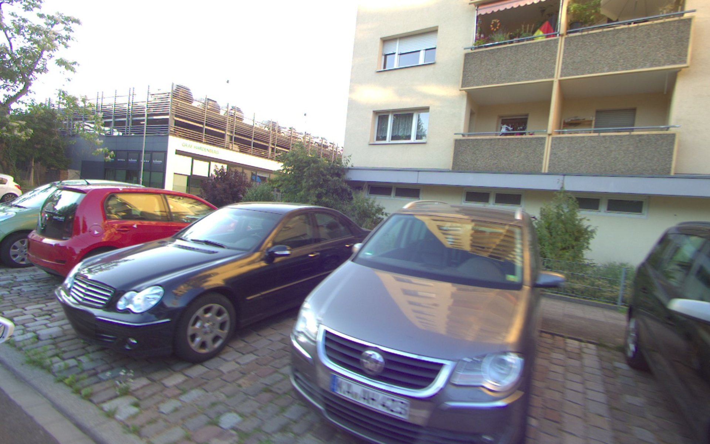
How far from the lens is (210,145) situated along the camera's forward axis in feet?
105

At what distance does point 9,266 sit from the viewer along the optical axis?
608 cm

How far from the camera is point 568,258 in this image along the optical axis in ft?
24.8

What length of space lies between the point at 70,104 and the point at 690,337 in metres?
31.6

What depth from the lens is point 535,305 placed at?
8.61 feet

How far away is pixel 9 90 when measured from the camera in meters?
23.4

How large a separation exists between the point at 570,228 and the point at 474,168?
14.0 feet

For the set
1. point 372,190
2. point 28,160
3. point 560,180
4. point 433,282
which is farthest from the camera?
point 28,160

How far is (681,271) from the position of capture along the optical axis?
317 cm

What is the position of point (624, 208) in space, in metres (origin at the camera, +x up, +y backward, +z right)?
(0.64, -10.11, 7.41)

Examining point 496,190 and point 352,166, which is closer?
point 496,190

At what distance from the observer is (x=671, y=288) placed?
10.7ft

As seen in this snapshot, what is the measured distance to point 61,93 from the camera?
2314 centimetres

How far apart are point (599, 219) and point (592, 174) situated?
4.18 ft

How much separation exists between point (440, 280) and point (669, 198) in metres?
10.1

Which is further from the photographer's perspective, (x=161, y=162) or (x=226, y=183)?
(x=161, y=162)

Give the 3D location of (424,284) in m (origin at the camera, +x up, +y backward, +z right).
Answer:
(-0.39, -2.79, 0.52)

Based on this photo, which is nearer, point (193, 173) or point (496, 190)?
point (496, 190)

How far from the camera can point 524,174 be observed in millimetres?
10688

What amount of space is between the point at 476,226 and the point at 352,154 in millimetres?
12013

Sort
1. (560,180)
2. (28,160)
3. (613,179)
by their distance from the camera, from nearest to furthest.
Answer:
(613,179) < (560,180) < (28,160)

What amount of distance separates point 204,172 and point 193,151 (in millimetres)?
2004

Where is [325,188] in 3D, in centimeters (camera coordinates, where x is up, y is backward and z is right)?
(162, -1400, -121)
